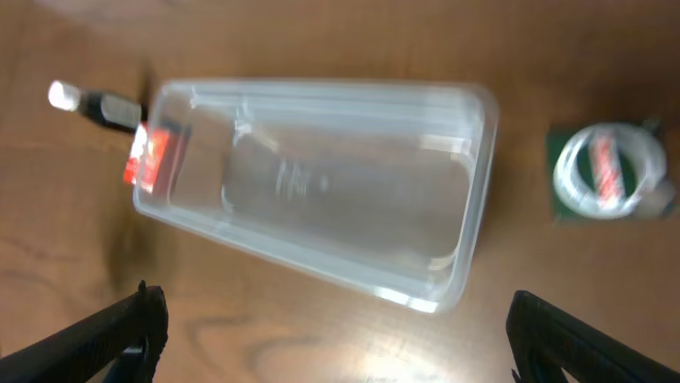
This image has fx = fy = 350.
Depth estimate for the point at [102, 61], please. Answer in inches.
Answer: 22.7 inches.
Depth estimate for the point at [487, 352], please. Answer in inches.
Answer: 10.4 inches.
Depth estimate for the point at [268, 275], please. Answer in inches.
Answer: 14.5 inches.
